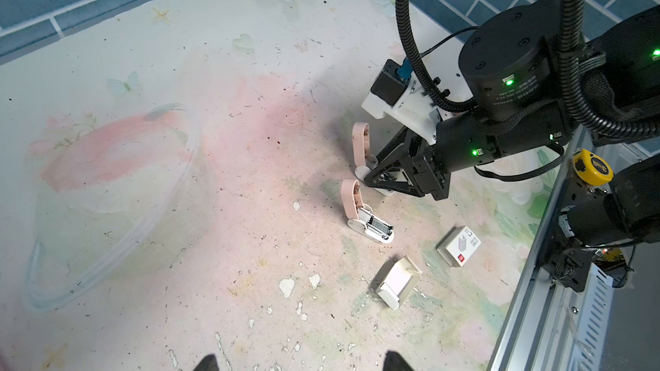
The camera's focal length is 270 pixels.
(1) The cream-white tray at (396, 282) width (mm)? Reply in plain English.
Solution: Best guess: 41 mm.
(2) Depth reading at the red square at (459, 245) (mm)? Reply in plain English.
Solution: 368 mm or so.
(3) Estimate depth: the cream-white tray at (396, 282). Report lengths in mm. Reply in plain English.
Solution: 344 mm.
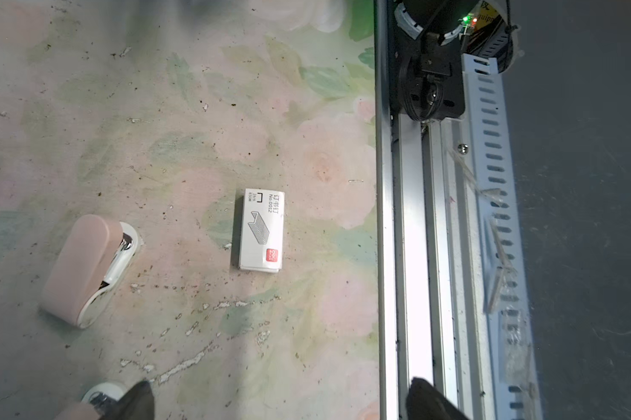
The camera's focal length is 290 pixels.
(4) The box at (261, 231) width (mm)? Reply in plain English.
Solution: Best guess: 30 mm.
(5) Depth reading at the rail at (411, 257) (mm)? Reply in plain English.
Solution: 239 mm or so.
(6) Estimate depth: the stapler at (85, 270). Report lengths in mm. Reply in plain English.
Solution: 164 mm.
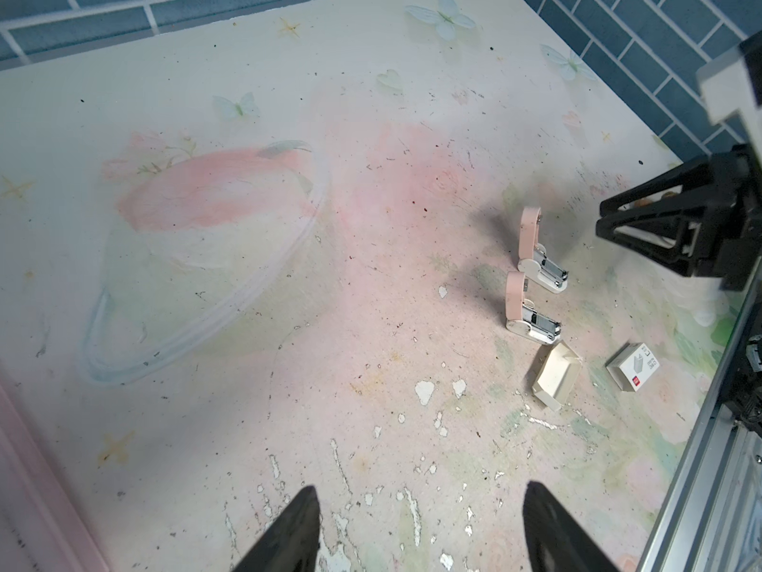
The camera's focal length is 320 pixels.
(7) The cream tray at (556, 377) width (mm)? Reply in plain English.
Solution: Best guess: 39 mm.
(8) Depth reading at the opened pink stapler at (528, 311) (mm)? Reply in plain English.
Solution: 333 mm or so.
(9) Estimate depth: the worn floral table at (371, 237). Report lengths in mm. Reply in plain English.
Solution: 337 mm.
